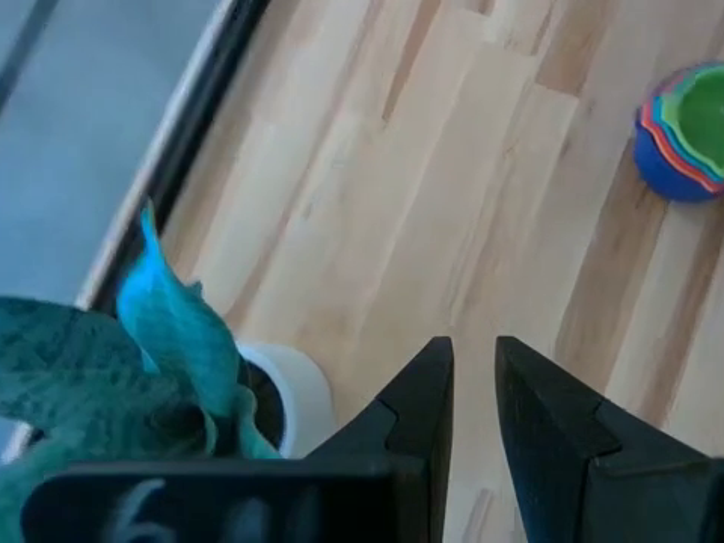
Q: How far left/right, up/down and in/out from the fingertips is the white potted plant at pixel (x=175, y=379)?
A: 13.3cm left, then 6.9cm down, then 10.2cm forward
